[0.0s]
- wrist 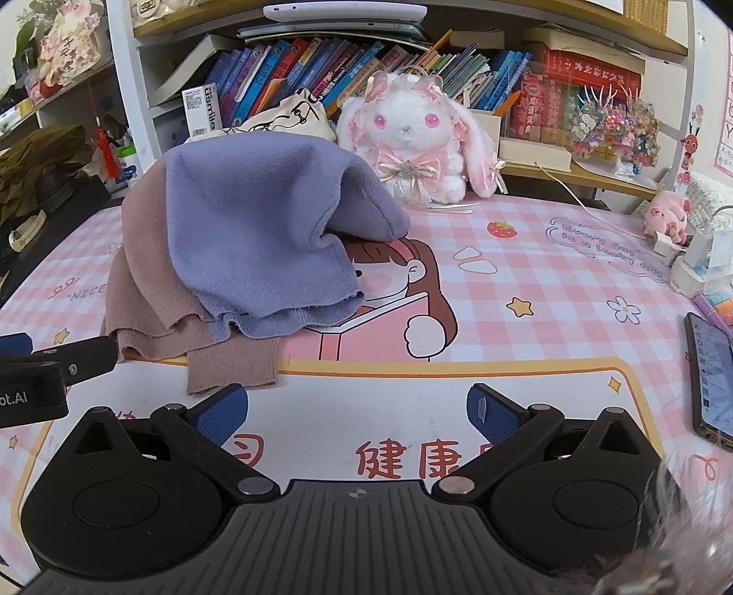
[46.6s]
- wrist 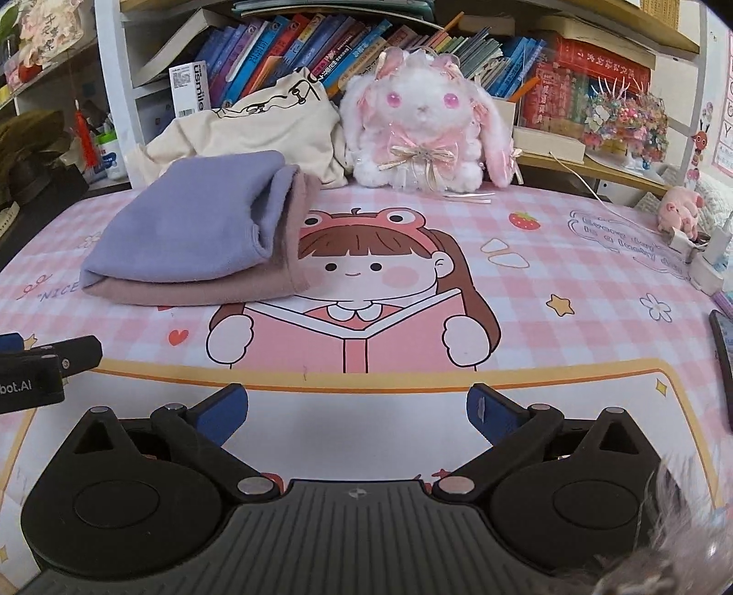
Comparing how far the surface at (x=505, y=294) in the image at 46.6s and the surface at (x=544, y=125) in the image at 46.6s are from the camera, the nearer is the surface at (x=505, y=294) in the image at 46.6s.
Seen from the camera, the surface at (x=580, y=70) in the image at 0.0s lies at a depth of 36 cm.
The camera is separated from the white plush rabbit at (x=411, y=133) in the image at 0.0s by 36 cm.
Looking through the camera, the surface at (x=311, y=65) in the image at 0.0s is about 44 cm away.
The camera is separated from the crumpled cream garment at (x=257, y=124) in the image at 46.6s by 40 cm.
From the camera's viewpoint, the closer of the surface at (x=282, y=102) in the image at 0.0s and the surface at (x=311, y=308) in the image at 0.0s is the surface at (x=311, y=308) in the image at 0.0s.
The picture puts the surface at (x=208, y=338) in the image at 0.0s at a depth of 26 cm.
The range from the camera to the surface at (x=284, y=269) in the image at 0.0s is 31 cm.
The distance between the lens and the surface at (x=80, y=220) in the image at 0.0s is 51 cm.
